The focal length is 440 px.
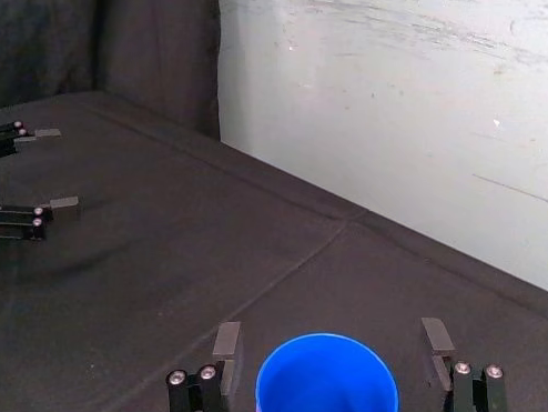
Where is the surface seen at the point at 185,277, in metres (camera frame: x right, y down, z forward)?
(-0.077, 0.062, 0.391)

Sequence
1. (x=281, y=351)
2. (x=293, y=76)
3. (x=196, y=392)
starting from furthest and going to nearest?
(x=293, y=76), (x=281, y=351), (x=196, y=392)

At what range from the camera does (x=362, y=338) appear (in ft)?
1.096

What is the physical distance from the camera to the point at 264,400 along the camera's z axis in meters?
0.207

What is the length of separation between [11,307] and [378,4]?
61.1 cm

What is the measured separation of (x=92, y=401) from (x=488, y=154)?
0.578 metres

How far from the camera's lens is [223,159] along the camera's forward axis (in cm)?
57.9

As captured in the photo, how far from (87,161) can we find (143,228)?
7.02 inches

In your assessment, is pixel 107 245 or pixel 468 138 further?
pixel 468 138

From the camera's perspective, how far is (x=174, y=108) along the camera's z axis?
0.774 metres

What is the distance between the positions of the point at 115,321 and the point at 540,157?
1.821ft

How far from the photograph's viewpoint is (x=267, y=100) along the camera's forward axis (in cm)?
90.5

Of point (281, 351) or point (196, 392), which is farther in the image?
point (281, 351)

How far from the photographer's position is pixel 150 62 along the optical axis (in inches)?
29.73

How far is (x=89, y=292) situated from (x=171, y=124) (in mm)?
357

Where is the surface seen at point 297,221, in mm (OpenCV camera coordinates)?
(26, 16, 462)

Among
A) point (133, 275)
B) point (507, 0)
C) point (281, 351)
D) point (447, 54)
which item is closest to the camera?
point (281, 351)

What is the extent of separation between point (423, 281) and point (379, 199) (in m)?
0.422

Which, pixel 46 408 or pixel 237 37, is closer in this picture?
pixel 46 408

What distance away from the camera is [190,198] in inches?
19.66

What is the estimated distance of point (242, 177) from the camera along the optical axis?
1.771 feet

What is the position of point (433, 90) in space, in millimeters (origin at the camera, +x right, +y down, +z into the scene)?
(241, -175, 642)

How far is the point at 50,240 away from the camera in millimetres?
432
